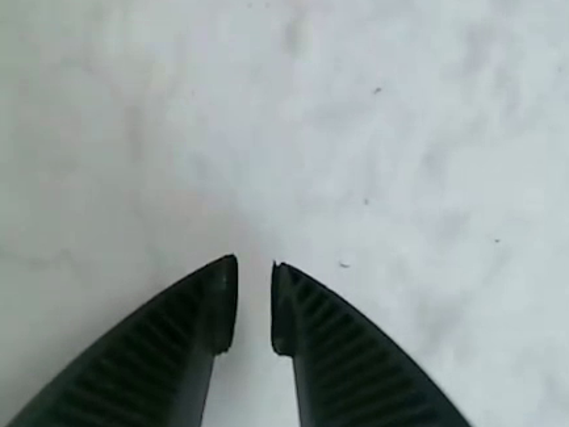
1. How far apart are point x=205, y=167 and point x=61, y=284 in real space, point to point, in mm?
47 millimeters.
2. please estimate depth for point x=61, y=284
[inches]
5.9 inches.
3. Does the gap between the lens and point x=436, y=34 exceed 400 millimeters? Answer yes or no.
No.
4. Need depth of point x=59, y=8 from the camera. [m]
0.155 meters.
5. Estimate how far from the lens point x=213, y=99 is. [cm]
15.6 centimeters.
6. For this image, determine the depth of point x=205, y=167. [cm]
15.5 centimeters.
